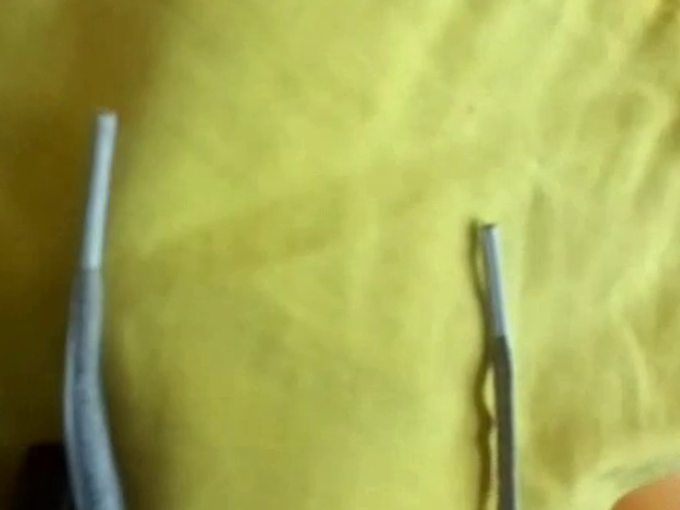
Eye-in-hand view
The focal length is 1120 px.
Prompt: Looking at this photo, what's the depth of the spot at pixel (379, 457), in centimeters? Number only.
Response: 18.4

Prompt: Tell me the distance from the viewpoint to the spot at pixel (175, 104). [centimeters] Number only.
Response: 15.5

Prompt: Quick check: how far is the spot at pixel (326, 320) from the spot at pixel (633, 350), in centimeters? Number only.
Response: 7.3

Prompt: Find the depth of the spot at pixel (263, 352). [centimeters] Number only.
Response: 16.8

